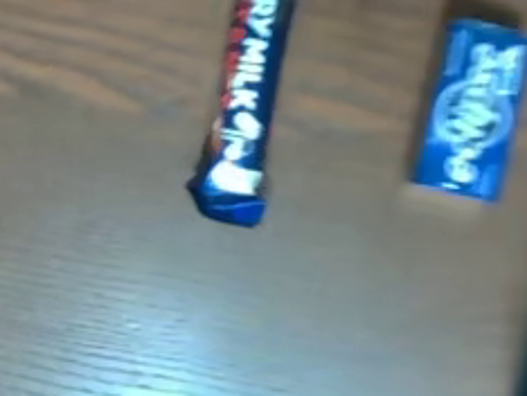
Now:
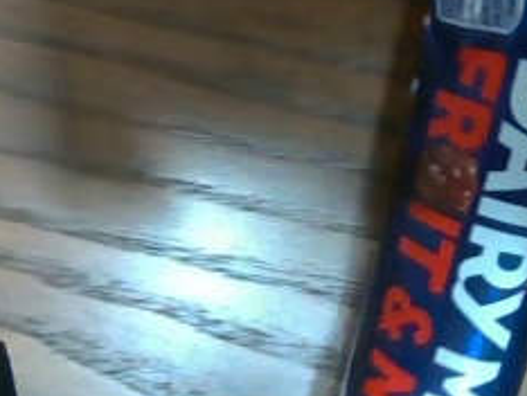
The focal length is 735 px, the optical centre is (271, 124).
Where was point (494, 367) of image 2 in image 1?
[266, 43]
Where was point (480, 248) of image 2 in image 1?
[256, 3]
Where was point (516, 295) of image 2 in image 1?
[271, 17]
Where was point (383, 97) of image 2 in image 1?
out of view
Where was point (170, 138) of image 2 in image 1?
out of view
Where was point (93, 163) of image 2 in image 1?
[131, 8]
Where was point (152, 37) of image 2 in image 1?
out of view
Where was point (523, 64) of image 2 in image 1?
out of view
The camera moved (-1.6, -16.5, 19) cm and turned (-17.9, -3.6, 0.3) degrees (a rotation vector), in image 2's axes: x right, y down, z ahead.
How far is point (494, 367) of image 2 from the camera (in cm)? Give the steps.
Same point in image 1: (266, 43)
Lens distortion: small
Corrected for the turn = (266, 43) rotated by (17.9, 3.6, -0.3) degrees = (313, -207)
Shift in y = -207 - 367 = -574 px
Pixels from centre = -207 - 124 = -331 px
Depth = (focal length · move down - pixels from centre · move ahead) / shift = (735 · (-16.5) - (-331) · 19) / (-574) = (-12127.5 - (-6289)) / (-574) = -5838.5 / (-574) = 10.2 cm
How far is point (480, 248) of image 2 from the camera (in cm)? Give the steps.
Same point in image 1: (256, 3)
Lens distortion: small
Corrected for the turn = (256, 3) rotated by (17.9, 3.6, -0.3) degrees = (302, -255)
Shift in y = -255 - 248 = -503 px
Pixels from centre = -255 - 124 = -379 px
Depth = (focal length · move down - pixels from centre · move ahead) / shift = (735 · (-16.5) - (-379) · 19) / (-503) = (-12127.5 - (-7201)) / (-503) = -4926.5 / (-503) = 9.8 cm
